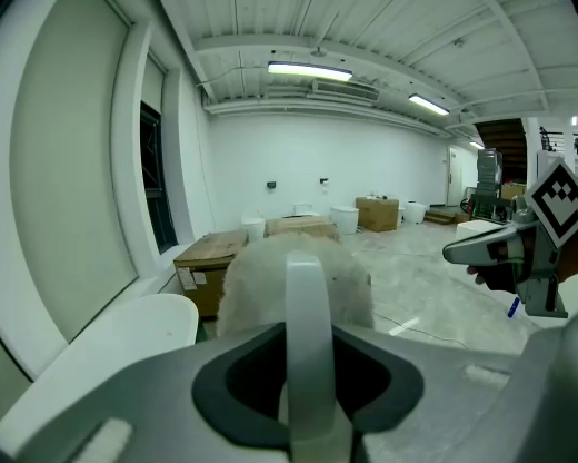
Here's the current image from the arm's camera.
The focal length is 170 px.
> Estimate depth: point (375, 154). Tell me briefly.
It's roughly 11.1 feet from the lens.
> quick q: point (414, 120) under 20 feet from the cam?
yes
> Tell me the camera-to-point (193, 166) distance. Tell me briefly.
The camera is 6.6 feet from point (193, 166).
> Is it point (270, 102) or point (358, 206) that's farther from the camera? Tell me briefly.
Point (358, 206) is deeper.
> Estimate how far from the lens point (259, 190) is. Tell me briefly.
About 10.4 feet from the camera.
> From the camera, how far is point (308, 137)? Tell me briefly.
Depth: 10.1 feet.
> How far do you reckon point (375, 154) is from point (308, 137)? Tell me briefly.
About 5.2 feet, straight-line.
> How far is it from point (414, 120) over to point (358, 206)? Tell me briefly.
Close to 8.2 feet.
